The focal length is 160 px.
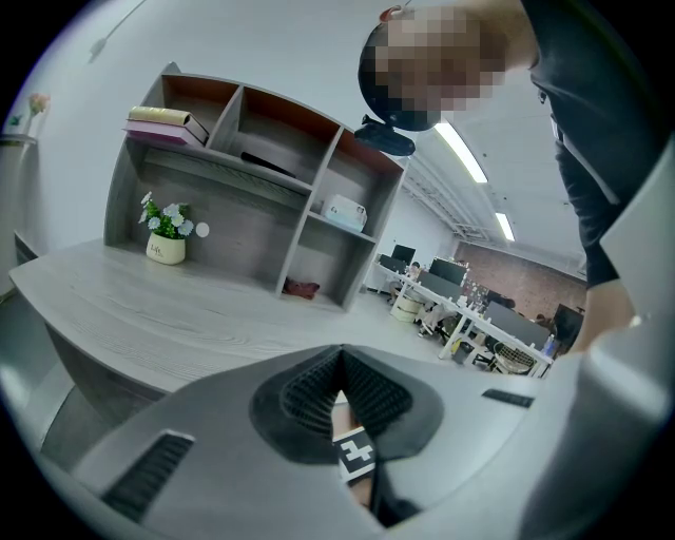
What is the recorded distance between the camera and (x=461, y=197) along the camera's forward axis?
281.9 centimetres

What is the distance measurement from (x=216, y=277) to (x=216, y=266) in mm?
79

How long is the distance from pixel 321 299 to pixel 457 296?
2.164 m

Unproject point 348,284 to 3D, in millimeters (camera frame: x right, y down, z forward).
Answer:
(38, 56, 594)

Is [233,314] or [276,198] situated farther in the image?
[276,198]

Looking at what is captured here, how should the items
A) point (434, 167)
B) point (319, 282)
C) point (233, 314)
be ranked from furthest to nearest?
point (434, 167)
point (319, 282)
point (233, 314)

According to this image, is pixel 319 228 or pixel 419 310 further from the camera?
pixel 419 310

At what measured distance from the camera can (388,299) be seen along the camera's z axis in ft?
12.517

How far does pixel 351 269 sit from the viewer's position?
1.958ft

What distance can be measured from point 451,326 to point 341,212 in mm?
2783

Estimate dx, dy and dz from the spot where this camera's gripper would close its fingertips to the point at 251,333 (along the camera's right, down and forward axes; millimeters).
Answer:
(-180, 75, 170)

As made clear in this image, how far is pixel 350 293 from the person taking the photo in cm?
56.6

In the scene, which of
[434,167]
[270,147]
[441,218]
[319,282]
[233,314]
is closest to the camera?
[233,314]

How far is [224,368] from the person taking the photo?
0.601 ft

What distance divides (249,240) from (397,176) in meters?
0.550

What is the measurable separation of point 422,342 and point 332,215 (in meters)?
2.495

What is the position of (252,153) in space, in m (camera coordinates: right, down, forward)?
(-0.268, -0.362, 0.395)

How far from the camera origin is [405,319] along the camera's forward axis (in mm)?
2798

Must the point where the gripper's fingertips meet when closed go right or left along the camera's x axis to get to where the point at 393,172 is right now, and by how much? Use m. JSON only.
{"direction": "right", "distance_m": 0.190}

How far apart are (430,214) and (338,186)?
14.670ft

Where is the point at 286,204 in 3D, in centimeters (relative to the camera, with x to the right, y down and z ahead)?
(-16.9, -21.2, 47.9)

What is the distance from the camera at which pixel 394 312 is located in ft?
9.278

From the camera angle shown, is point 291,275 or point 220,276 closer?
point 220,276

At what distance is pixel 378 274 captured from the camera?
380.2 cm

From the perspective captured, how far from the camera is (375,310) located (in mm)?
2781

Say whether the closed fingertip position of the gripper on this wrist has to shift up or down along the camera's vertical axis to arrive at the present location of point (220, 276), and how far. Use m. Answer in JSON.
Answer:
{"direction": "up", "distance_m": 0.030}

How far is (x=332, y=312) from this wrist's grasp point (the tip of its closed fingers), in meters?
0.414
